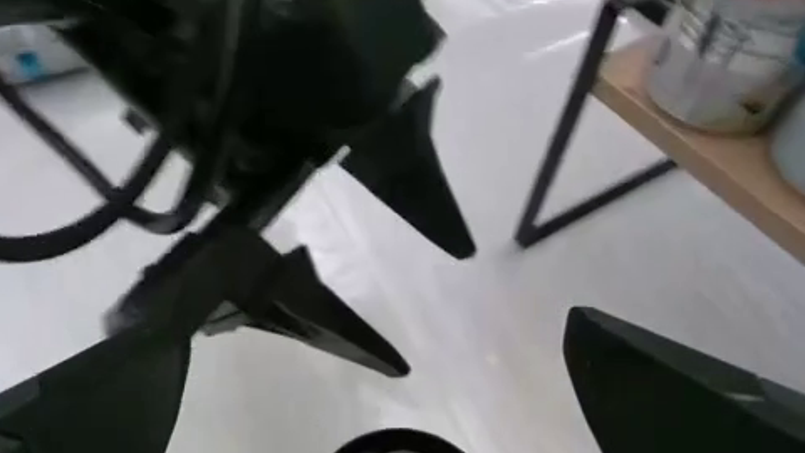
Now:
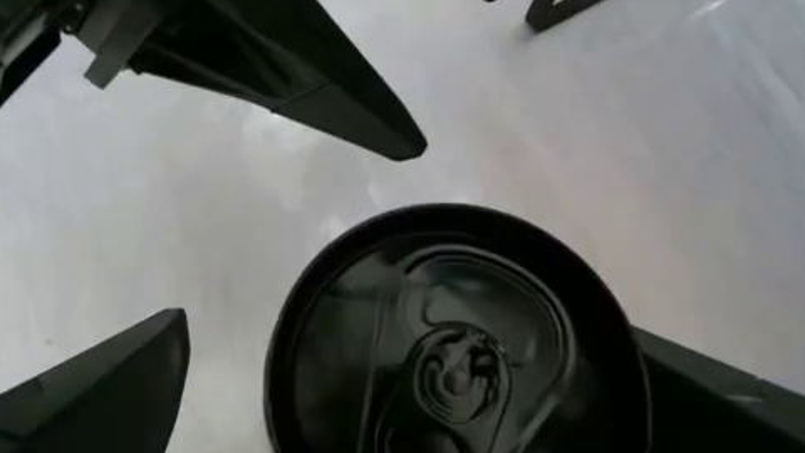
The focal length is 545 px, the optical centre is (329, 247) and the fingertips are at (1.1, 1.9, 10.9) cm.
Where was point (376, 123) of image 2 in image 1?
[378, 353]
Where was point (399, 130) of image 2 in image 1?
[388, 361]
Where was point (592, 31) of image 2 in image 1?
[568, 246]
